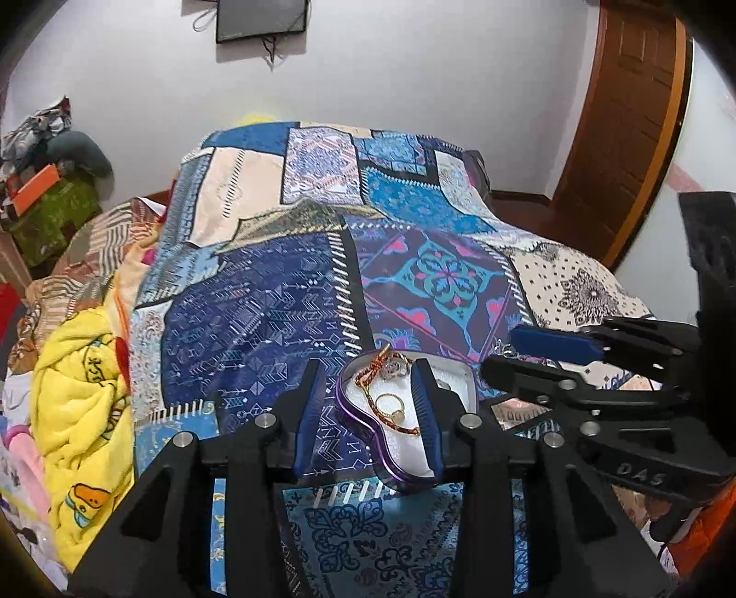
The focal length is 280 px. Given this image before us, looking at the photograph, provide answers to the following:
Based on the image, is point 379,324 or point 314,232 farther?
point 314,232

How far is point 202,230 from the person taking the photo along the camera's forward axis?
0.40 metres

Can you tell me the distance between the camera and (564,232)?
1716 millimetres

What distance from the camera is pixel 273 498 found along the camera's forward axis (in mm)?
51

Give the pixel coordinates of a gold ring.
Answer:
(389, 404)

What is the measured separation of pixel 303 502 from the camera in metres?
0.14

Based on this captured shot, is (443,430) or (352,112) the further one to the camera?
(352,112)

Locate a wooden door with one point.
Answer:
(630,114)

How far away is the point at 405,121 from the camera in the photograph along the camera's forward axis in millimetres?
1296

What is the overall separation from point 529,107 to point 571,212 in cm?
82.2

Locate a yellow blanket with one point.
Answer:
(77, 404)

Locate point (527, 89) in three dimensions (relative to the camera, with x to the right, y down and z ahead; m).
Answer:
(0.999, -1.303, 1.213)

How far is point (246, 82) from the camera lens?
36.47 inches

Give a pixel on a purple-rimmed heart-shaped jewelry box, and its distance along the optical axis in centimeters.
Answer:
[405, 475], 13.6 centimeters

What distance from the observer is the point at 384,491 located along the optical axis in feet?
0.49

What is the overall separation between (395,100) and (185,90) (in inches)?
41.42

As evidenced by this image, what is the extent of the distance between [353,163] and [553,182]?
197.9 centimetres

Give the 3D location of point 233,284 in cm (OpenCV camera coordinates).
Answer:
(-13.3, -1.2, 25.4)

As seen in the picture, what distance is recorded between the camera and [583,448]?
0.209ft

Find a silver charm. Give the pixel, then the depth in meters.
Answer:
(396, 366), 0.196 meters

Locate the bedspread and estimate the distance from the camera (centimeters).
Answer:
[285, 312], 23.9 centimeters

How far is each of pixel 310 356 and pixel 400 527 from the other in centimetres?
14.4

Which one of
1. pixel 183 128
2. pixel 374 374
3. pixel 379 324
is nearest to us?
pixel 374 374
